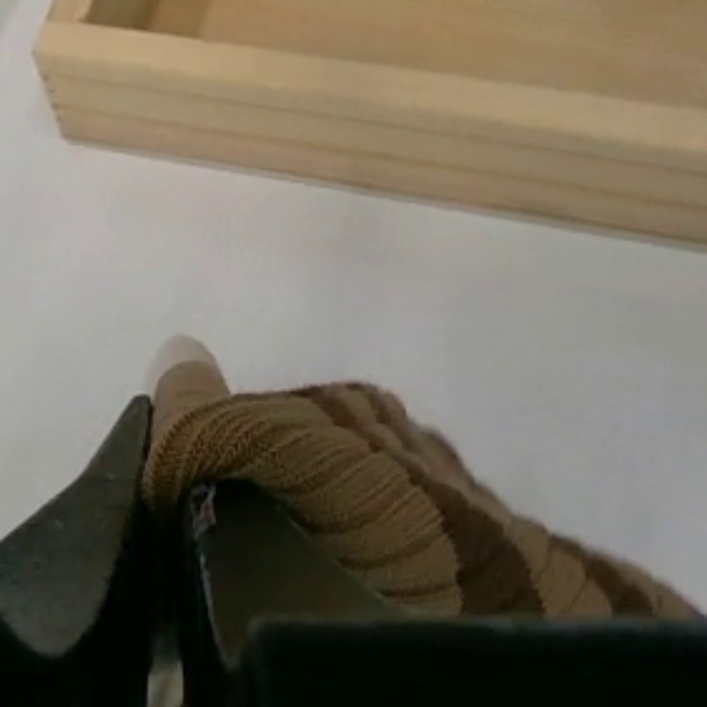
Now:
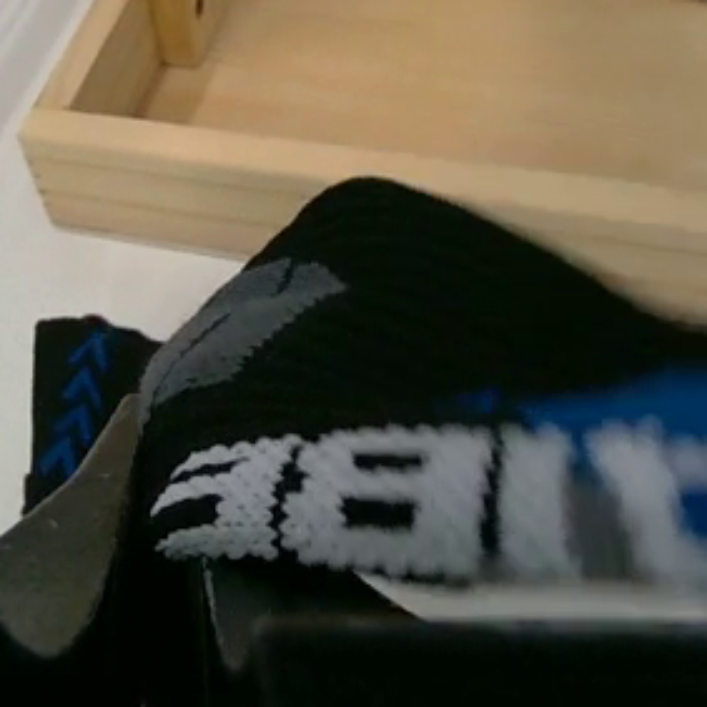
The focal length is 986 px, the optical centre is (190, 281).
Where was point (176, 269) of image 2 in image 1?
[191, 186]
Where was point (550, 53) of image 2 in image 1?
out of view
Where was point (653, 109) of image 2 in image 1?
[676, 15]
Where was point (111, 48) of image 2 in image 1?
out of view
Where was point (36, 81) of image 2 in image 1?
out of view
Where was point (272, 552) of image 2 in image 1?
on the gripper
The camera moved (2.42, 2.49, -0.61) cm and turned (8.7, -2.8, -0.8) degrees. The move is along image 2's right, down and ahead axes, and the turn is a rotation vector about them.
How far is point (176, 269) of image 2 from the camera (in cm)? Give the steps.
Match in image 1: (191, 186)
Lens distortion: small
Without the rotation = (191, 186) rotated by (-8.7, 2.8, 0.8) degrees = (240, 336)
Shift in y = 336 - 269 = 67 px
Pixels from centre = 336 - 281 = 55 px
Depth = (focal length · move down - pixels from centre · move ahead) / shift = (986 · 2.49 - 55 · (-0.61)) / 67 = (2455.14 - (-33.55)) / 67 = 2488.69 / 67 = 37.1 cm
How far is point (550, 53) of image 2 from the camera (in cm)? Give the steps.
Match in image 1: out of view, so can't triangulate
Estimated depth ≈ 40.0 cm
